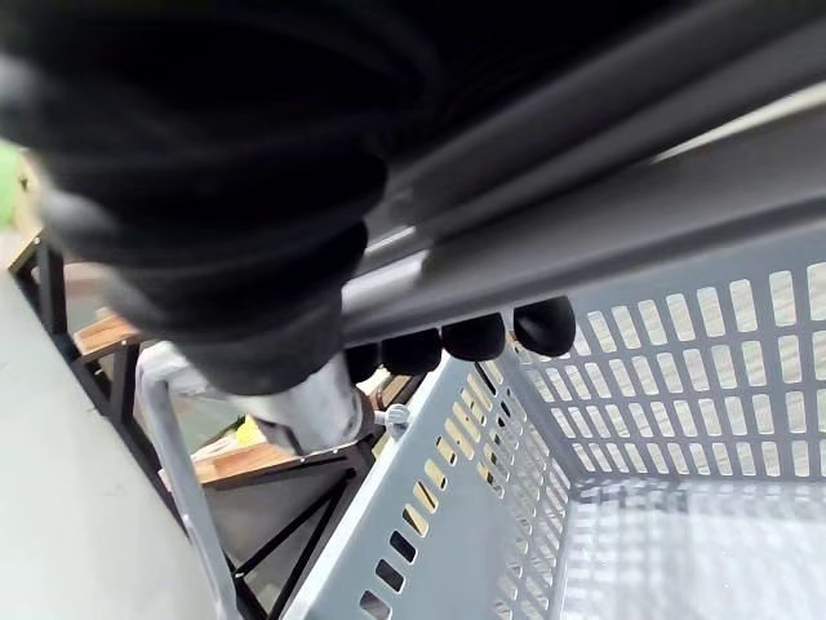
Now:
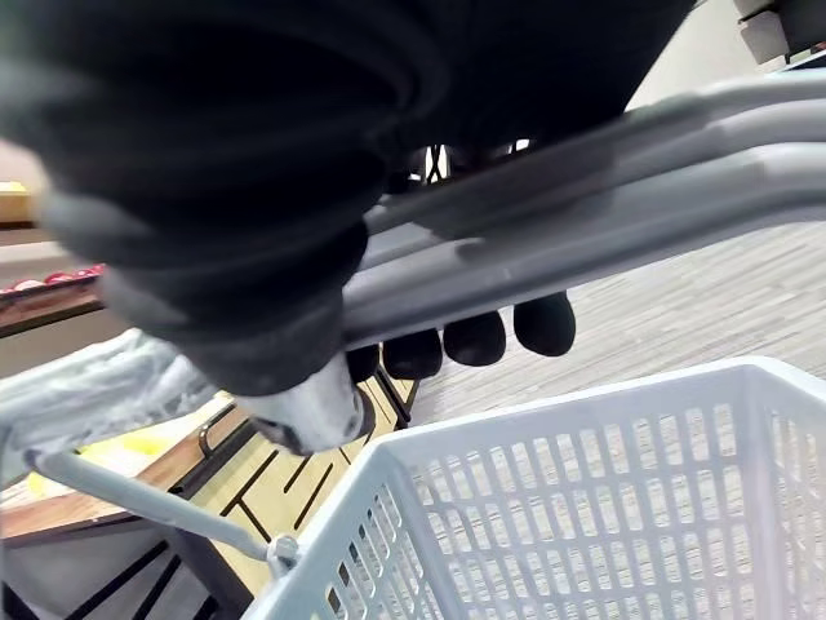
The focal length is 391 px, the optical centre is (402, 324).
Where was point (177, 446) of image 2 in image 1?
hidden
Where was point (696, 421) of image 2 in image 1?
out of view
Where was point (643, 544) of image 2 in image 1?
out of view
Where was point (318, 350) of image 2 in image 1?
on the gripper
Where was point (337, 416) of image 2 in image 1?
on the gripper
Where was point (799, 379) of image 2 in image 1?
out of view
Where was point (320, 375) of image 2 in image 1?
on the gripper
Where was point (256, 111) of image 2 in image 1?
on the gripper
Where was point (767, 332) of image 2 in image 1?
out of view
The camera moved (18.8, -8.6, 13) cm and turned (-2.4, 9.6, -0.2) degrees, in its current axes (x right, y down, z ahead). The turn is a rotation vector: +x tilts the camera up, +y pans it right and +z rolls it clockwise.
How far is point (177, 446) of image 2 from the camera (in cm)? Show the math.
In image 1: hidden, so can't triangulate
Depth ≈ 81.8 cm
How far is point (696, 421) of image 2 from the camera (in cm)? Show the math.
In image 1: out of view, so can't triangulate
Depth ≈ 23.9 cm
